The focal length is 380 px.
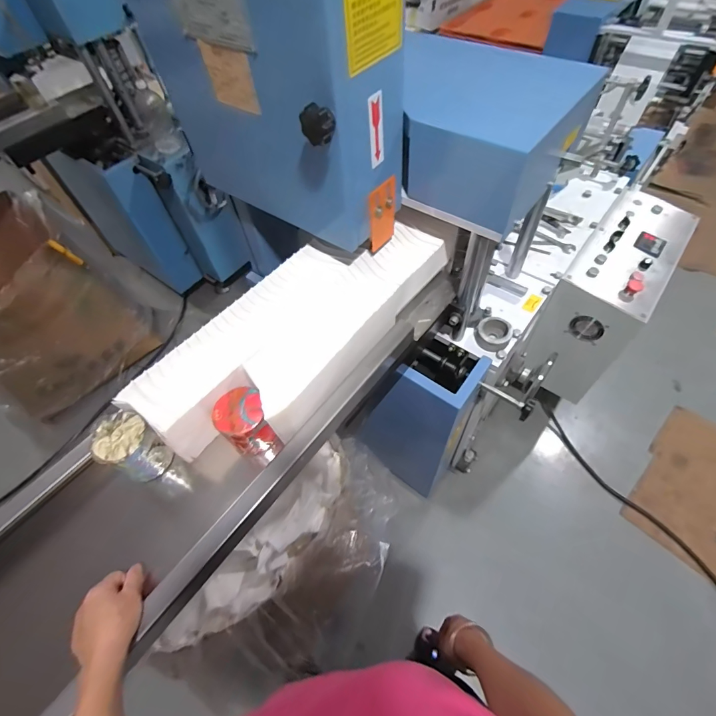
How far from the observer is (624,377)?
5.093ft

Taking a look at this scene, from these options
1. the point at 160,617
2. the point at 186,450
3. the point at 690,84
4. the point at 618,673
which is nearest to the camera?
the point at 160,617

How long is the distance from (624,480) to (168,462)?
150.2 centimetres

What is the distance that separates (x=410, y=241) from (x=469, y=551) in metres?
1.13

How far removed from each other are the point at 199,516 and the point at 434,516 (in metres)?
0.93

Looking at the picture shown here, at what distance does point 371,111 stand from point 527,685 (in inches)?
28.49

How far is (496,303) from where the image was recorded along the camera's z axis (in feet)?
3.17

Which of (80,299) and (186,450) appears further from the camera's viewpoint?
(80,299)

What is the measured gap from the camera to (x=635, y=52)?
75.60 inches

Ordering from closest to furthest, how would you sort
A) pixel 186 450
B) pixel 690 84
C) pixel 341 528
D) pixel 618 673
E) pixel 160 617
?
pixel 160 617, pixel 186 450, pixel 341 528, pixel 618 673, pixel 690 84

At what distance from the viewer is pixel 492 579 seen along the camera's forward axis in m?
1.31

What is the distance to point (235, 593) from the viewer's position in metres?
0.74

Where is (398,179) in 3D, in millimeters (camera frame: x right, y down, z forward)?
(70, -305, 653)

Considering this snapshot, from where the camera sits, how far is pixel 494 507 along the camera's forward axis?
54.99 inches

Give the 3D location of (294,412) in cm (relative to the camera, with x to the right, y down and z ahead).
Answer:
(-9.8, 8.5, 59.2)

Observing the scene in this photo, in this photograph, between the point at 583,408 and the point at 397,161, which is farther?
the point at 583,408

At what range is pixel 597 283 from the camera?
1026mm

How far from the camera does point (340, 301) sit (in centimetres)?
70.7

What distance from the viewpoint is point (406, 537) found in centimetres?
133.4

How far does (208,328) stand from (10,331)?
1083 millimetres

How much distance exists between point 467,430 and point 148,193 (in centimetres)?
152.4

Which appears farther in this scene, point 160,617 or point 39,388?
point 39,388

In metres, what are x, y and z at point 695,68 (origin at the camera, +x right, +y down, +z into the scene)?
(1.607, -1.381, 1.823)
